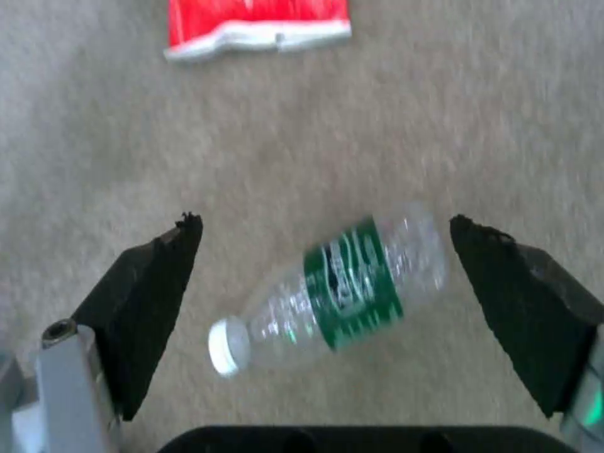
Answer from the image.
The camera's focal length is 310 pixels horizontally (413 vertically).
The spot at <494, 134> closer than the spot at <185, 115>? Yes.
Find the distance between the spot at <151, 352> and the spot at <494, 134>. Report lengths in inches. About 10.3 inches apart.
How far back from the lens is the spot at <151, 352>? Report lengths in inches. Maybe 3.6 inches.
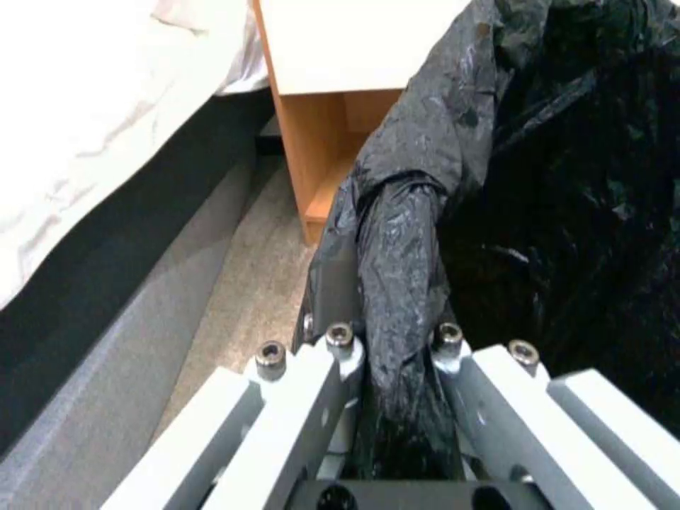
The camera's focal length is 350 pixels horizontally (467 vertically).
The spot at <205, 65> closer than the spot at <126, 132>? No.
Find the distance between the spot at <445, 341> and the spot at <408, 133>. Report lengths in inches. About 2.3 inches apart.
How far back from the lens is the spot at <445, 341>? Report lengths in inches. Maybe 3.7 inches.
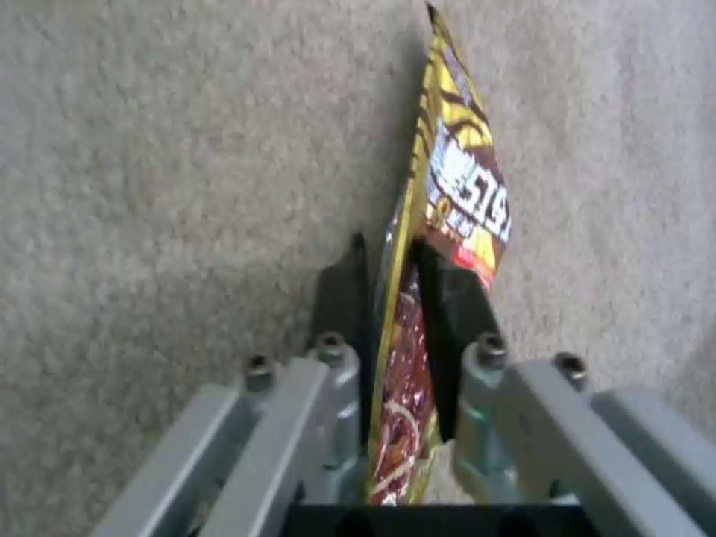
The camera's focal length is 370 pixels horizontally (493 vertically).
The spot at <619, 215> closer than the spot at <464, 192>? No.
Find the distance between the spot at <413, 80> and the snack wrapper seen at <447, 202>. Report lengths in inches. About 1.7 inches apart.
How far back from the lens is the snack wrapper seen at <447, 202>? Report lengths in inches. Maybe 5.2 inches.
